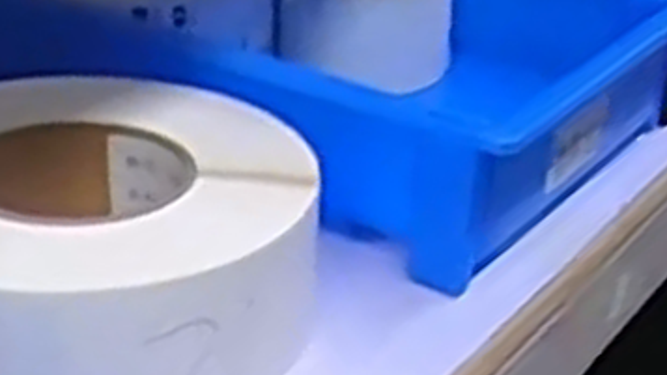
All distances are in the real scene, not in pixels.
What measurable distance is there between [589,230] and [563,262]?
0.090 ft

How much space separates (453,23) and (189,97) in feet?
0.60

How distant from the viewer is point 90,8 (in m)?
0.63

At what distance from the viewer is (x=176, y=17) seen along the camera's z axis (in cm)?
61.3

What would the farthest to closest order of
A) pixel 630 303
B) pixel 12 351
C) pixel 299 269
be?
pixel 630 303
pixel 299 269
pixel 12 351

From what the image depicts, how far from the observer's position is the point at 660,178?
641 millimetres

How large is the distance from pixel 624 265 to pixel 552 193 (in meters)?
0.08

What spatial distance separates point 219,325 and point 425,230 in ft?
0.38

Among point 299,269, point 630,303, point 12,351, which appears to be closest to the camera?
point 12,351

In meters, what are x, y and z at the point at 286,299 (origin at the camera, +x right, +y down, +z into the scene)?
(-0.015, 0.037, 0.479)

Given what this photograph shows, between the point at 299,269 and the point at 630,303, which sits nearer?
the point at 299,269

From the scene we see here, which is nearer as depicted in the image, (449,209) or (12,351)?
(12,351)

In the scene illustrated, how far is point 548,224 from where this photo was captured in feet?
1.97

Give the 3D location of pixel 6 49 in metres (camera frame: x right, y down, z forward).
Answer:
(-0.145, -0.061, 0.645)

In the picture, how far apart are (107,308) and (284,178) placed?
103 mm

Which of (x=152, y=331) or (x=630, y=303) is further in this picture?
(x=630, y=303)

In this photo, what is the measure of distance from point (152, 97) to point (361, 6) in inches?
5.79

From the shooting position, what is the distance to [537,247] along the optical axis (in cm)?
58.5

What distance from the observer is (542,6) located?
0.68m

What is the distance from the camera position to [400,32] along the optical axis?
2.184 ft

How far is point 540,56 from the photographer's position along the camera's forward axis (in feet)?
2.21

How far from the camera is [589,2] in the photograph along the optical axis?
666 mm

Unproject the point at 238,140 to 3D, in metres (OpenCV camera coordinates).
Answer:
(-0.035, -0.017, 0.528)
